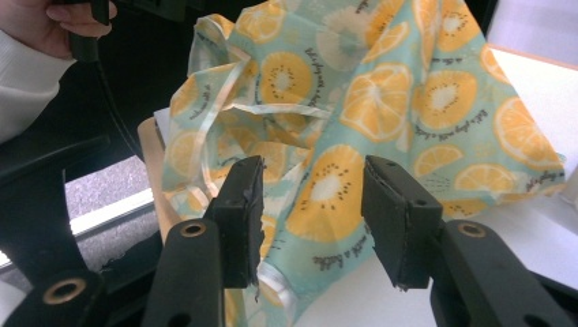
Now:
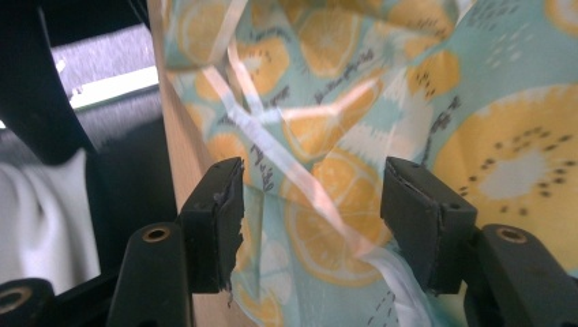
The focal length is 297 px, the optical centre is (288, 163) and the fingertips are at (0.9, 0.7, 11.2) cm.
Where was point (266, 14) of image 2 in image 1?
[227, 147]
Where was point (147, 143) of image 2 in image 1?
[143, 258]
